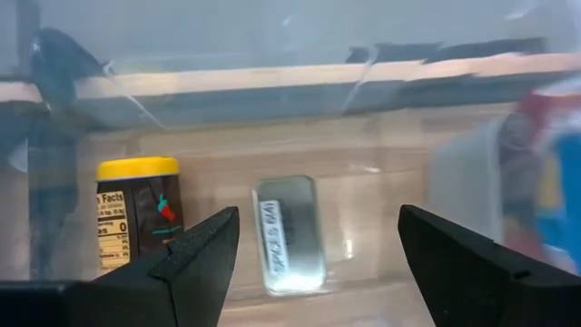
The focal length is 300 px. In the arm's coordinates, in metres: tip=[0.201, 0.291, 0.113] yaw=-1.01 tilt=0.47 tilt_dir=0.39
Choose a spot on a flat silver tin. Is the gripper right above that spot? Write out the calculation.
Flat silver tin: at (290, 233)
Where the gripper would land: (293, 208)
Error right in the picture ≈ -0.003 m
Error up in the picture ≈ -0.019 m
Picture right, in the arm's axes = (cos(yaw), sin(yaw)) = (cos(-1.01), sin(-1.01)) = (0.532, -0.847)
Picture up, in the arm's axes = (-sin(yaw), cos(yaw)) = (0.847, 0.532)
Move = error right · picture right + error up · picture up = -0.003 · (0.532, -0.847) + (-0.019) · (0.847, 0.532) = (-0.018, -0.008) m
Target = tip + move = (0.201, 0.291) + (-0.018, -0.008) = (0.183, 0.283) m
Length of the move = √((-0.018)² + (-0.008)²) = 0.01970 m
Lined up (within 0.02 m)? 0.01970 < 0.02, so yes
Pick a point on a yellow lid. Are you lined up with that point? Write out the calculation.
Yellow lid: at (138, 168)
Where the gripper would land: (293, 208)
Error right in the picture ≈ -0.099 m
Error up in the picture ≈ 0.025 m
Picture right, in the arm's axes = (cos(yaw), sin(yaw)) = (cos(-1.01), sin(-1.01)) = (0.532, -0.847)
Picture up, in the arm's axes = (-sin(yaw), cos(yaw)) = (0.847, 0.532)
Move = error right · picture right + error up · picture up = -0.099 · (0.532, -0.847) + 0.025 · (0.847, 0.532) = (-0.031, 0.097) m
Target = tip + move = (0.201, 0.291) + (-0.031, 0.097) = (0.170, 0.388) m
Length of the move = √((-0.031)² + 0.097²) = 0.102 m
Lined up (within 0.02 m)? 0.102 ≥ 0.02, so no
